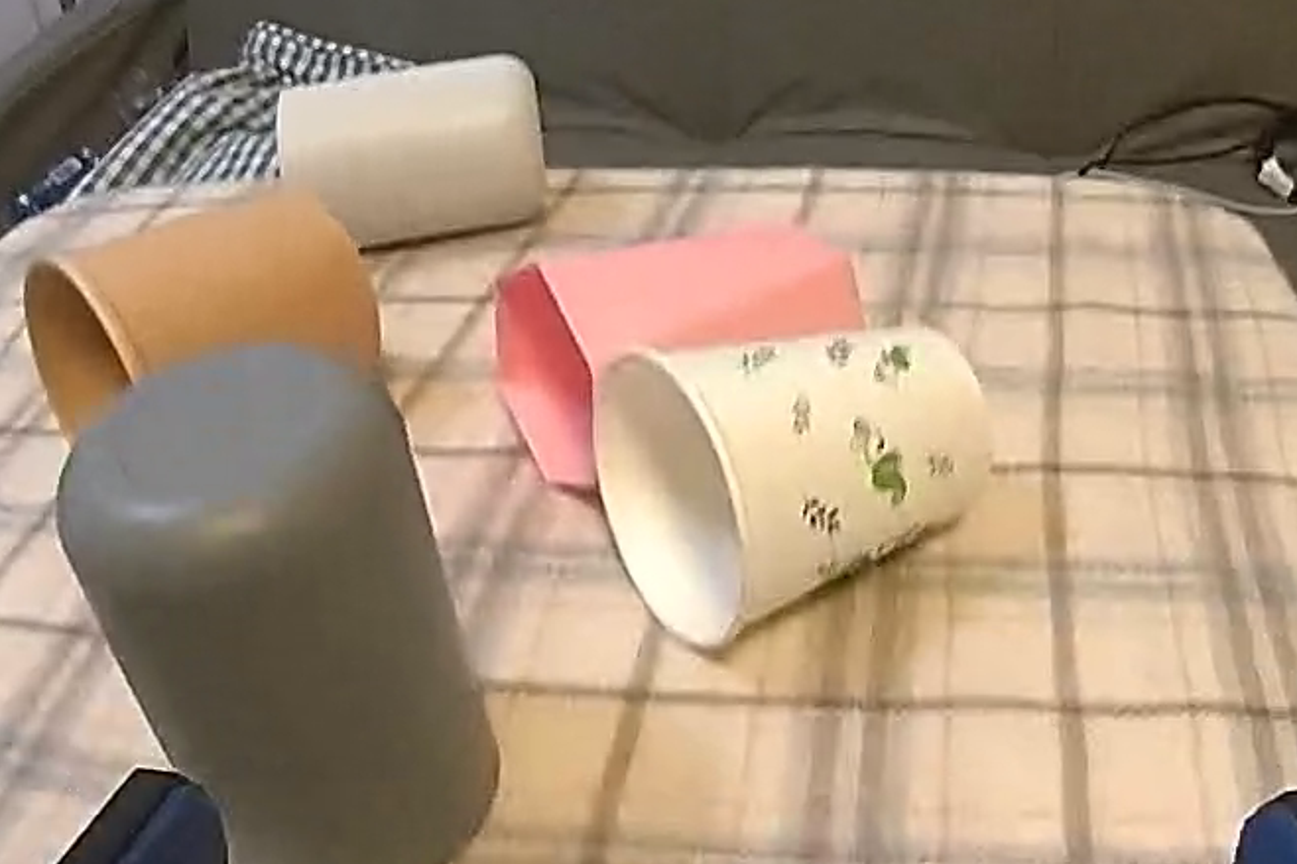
Q: For a vector drawn from the brown paper cup seen at column 239, row 274 to the white cup seen at column 762, row 469 in image coordinates, does its horizontal component point left or right?
A: right
Q: Knock the brown paper cup seen at column 239, row 274 into the white cup seen at column 762, row 469: which way does the white cup seen at column 762, row 469 go on camera, left or right?
A: right
Q: Turn the image upside down: which of the brown paper cup seen at column 239, row 274 or the white cup seen at column 762, row 469 would now appear lower?
A: the brown paper cup
